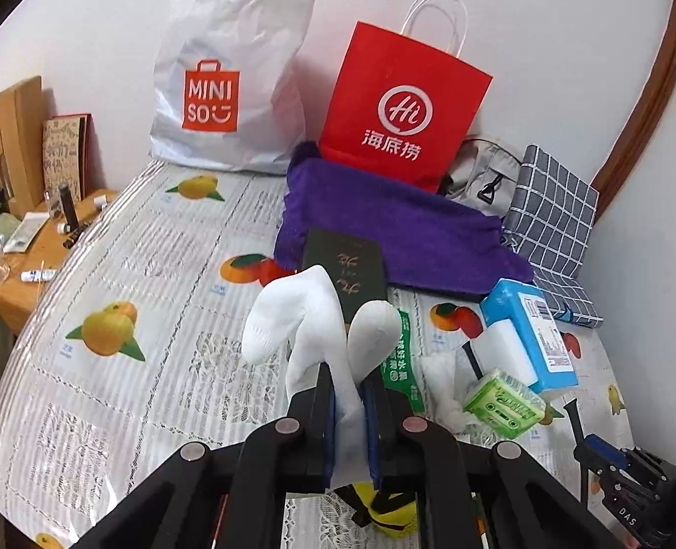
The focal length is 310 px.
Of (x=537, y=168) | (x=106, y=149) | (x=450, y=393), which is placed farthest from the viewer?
(x=106, y=149)

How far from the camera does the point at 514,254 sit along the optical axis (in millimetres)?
453

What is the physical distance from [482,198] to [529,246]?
12.7 centimetres

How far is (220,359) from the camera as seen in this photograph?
244 mm

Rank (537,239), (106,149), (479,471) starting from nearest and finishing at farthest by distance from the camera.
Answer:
(479,471), (537,239), (106,149)

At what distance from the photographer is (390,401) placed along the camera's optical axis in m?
0.088

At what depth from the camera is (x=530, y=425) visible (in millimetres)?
229

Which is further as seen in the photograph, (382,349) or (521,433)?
(521,433)

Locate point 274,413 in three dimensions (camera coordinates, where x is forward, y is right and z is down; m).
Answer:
(0.225, -0.052, 0.111)

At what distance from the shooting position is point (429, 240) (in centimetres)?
46.0

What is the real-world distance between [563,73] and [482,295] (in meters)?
0.557

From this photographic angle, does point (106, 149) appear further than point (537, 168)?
Yes

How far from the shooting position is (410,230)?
1.513 feet

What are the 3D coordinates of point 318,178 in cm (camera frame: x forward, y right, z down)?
(44.3, -2.9, -14.5)

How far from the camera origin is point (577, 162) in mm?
566

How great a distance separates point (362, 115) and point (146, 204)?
1.123 ft

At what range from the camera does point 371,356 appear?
0.109m

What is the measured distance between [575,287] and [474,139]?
0.373 meters

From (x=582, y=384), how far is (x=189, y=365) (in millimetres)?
541

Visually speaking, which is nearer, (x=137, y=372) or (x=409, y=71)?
(x=137, y=372)

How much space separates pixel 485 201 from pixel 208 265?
1.571 feet

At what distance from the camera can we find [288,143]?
17.16 inches

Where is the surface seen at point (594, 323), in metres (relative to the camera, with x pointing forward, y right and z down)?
(0.450, 0.517, 0.093)
